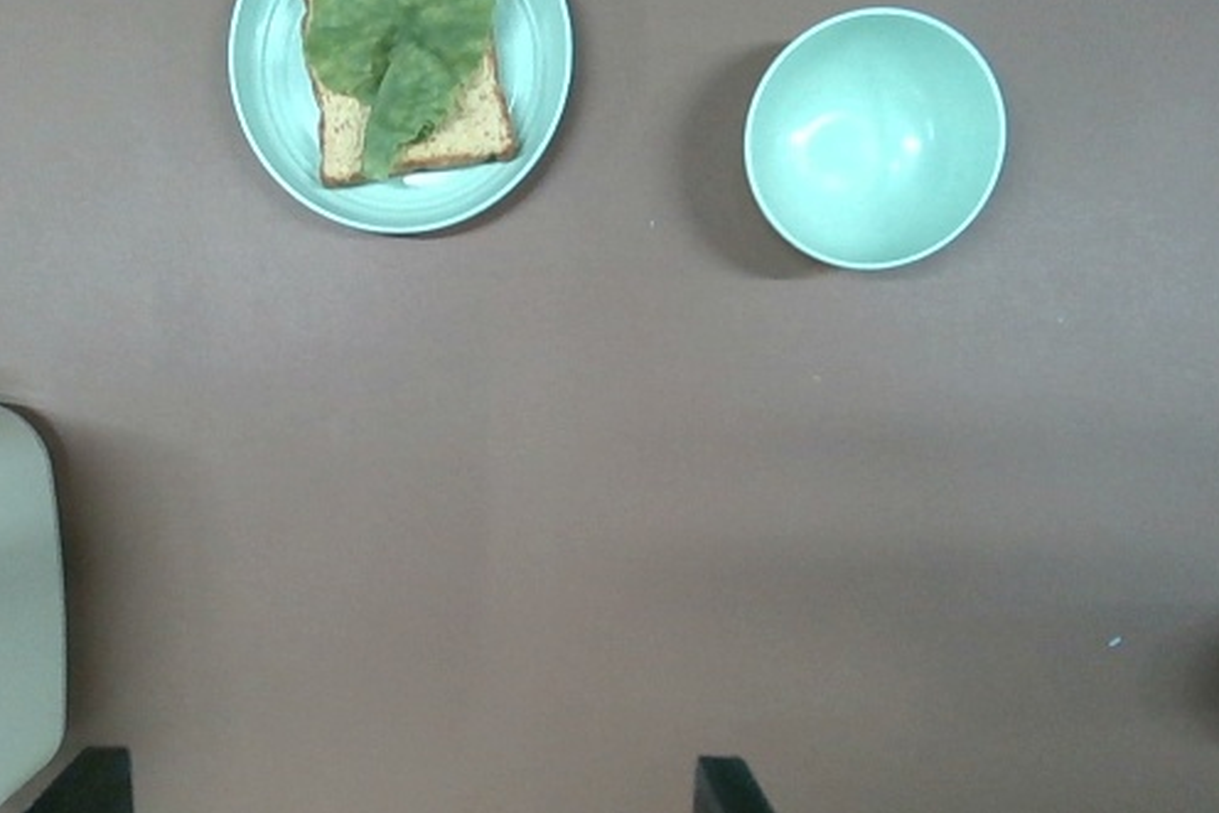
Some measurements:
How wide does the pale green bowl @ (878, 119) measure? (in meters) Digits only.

0.134

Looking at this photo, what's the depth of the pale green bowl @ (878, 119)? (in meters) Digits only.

0.539

